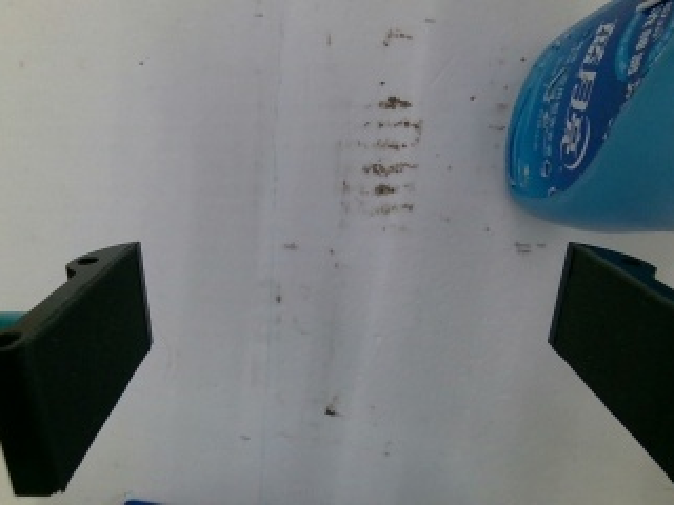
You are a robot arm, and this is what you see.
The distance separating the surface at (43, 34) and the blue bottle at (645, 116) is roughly 11.3 inches.
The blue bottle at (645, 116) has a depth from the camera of 5.0 inches.
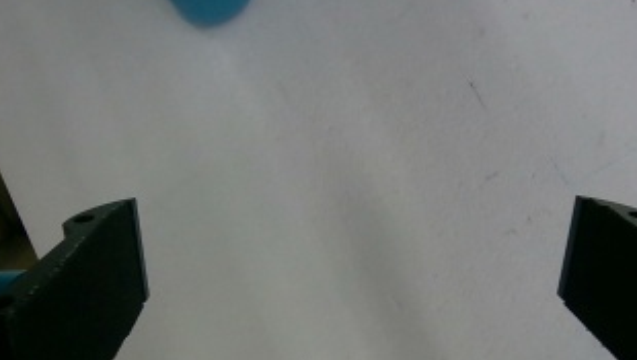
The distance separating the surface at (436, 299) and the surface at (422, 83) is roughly 4.1 inches.
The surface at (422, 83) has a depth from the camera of 8.7 inches.
